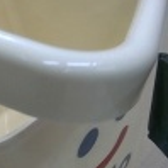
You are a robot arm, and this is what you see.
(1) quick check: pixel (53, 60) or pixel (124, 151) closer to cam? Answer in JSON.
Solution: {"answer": "pixel (53, 60)"}
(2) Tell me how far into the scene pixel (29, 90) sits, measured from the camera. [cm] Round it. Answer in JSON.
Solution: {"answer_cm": 8}
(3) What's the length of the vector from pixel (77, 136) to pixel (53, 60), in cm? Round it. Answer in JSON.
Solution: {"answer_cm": 7}
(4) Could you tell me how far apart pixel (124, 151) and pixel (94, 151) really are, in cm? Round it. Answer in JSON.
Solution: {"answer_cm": 5}
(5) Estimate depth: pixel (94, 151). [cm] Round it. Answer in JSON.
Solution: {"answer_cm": 17}
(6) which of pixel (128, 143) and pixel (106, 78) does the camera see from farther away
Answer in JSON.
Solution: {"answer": "pixel (128, 143)"}
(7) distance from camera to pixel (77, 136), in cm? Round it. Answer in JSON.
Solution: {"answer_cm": 15}
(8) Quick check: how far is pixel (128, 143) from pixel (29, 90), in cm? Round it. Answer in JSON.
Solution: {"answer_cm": 14}
